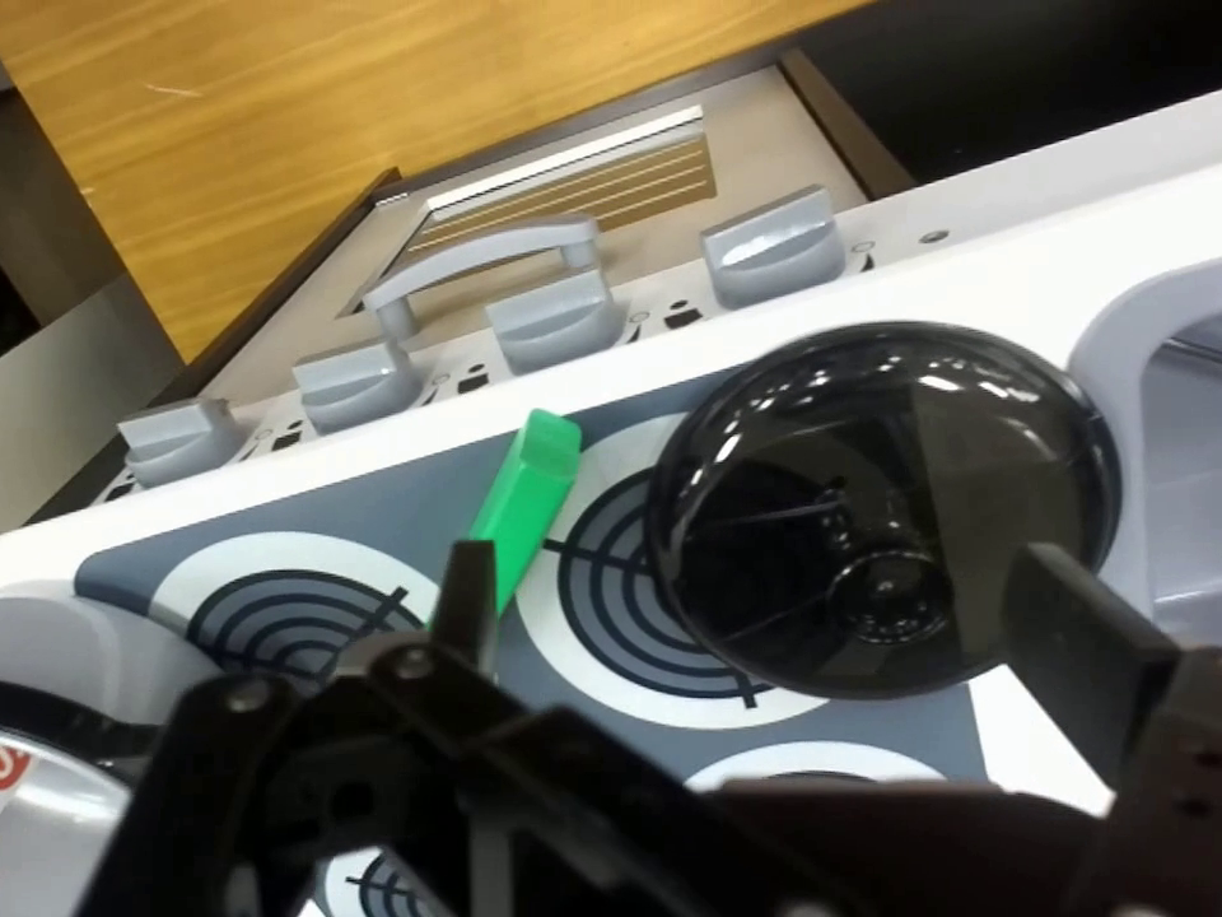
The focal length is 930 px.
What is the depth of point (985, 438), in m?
0.232
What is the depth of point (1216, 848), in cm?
7.8
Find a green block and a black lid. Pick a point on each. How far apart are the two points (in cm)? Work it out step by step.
Green block: pixel (532, 482), depth ≈ 22.6 cm
Black lid: pixel (894, 454), depth ≈ 23.8 cm
Offset across the image ≈ 9.2 cm
Depth offset = 23.8 − 22.6 = 1.2 cm
Total distance = √(offset across the image² + depth offset²) = √(9.2² + 1.2²) = 9.3 cm
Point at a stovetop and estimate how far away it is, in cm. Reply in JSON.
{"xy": [301, 575], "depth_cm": 28.4}
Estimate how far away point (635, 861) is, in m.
0.077
